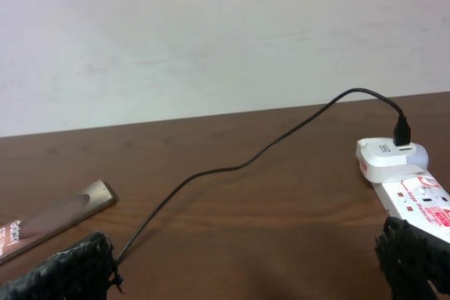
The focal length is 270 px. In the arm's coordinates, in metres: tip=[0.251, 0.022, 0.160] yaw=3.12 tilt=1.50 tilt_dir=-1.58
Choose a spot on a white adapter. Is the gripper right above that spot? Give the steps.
White adapter: at (417, 201)
Going straight down, the gripper lands: below the image
Gap right in the image ~ 0.172 m
Gap up in the image ~ 0.157 m
Image right, in the arm's axes = (cos(yaw), sin(yaw)) = (cos(3.12), sin(3.12)) = (-1.000, 0.022)
Image up, in the arm's axes = (-sin(yaw), cos(yaw)) = (-0.022, -1.000)
Move = gap right * image right + gap up * image up = 0.172 * (-1.000, 0.022) + 0.157 * (-0.022, -1.000) = (-0.175, -0.153) m
New position = tip + move = (0.251, 0.022) + (-0.175, -0.153) = (0.076, -0.131) m
Length of the move = sqrt((-0.175)**2 + (-0.153)**2) = 0.232 m
Lined up (within 0.02 m)? 0.232 >= 0.02, so no
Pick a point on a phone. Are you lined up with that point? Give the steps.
Phone: at (17, 237)
Going straight down, the gripper lands: below the image
Gap right in the image ~ -0.325 m
Gap up in the image ~ 0.192 m
Image right, in the arm's axes = (cos(yaw), sin(yaw)) = (cos(3.12), sin(3.12)) = (-1.000, 0.022)
Image up, in the arm's axes = (-sin(yaw), cos(yaw)) = (-0.022, -1.000)
Move = gap right * image right + gap up * image up = -0.325 * (-1.000, 0.022) + 0.192 * (-0.022, -1.000) = (0.321, -0.199) m
New position = tip + move = (0.251, 0.022) + (0.321, -0.199) = (0.572, -0.177) m
Length of the move = sqrt(0.321**2 + (-0.199)**2) = 0.378 m
Lined up (within 0.02 m)? 0.378 >= 0.02, so no
